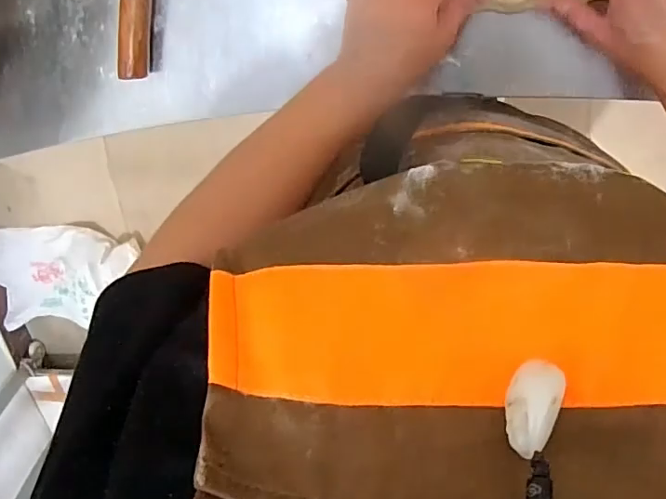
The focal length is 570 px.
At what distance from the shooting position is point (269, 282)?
0.20 m

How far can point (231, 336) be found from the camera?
0.631 ft

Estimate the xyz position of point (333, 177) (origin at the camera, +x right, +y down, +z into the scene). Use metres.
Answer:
(0.000, -0.043, 0.348)

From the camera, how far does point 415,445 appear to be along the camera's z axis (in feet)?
0.55

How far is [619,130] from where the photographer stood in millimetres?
1135

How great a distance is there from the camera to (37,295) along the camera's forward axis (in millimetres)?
1662

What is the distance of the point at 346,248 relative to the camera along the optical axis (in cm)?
21.4

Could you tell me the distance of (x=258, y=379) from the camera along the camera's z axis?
0.18 metres

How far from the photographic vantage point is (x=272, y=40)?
0.47 m

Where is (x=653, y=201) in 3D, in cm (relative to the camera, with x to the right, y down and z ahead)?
(12.8, -2.2, 20.5)

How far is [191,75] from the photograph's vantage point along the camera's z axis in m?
0.49
